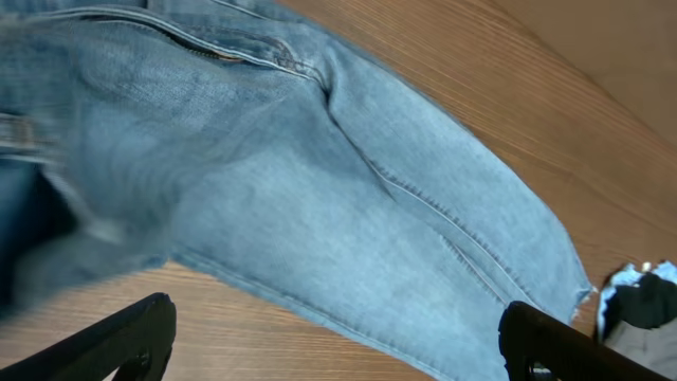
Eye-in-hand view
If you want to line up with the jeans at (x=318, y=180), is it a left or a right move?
Left, no doubt.
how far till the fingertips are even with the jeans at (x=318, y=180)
Looks like 26.0 centimetres.
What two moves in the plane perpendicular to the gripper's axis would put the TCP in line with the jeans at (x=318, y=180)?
You'd move 2.2 centimetres to the left and 7.7 centimetres down.
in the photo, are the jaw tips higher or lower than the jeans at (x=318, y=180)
The jaw tips are lower in the photo.
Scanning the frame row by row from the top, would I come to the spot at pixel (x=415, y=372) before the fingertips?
No.
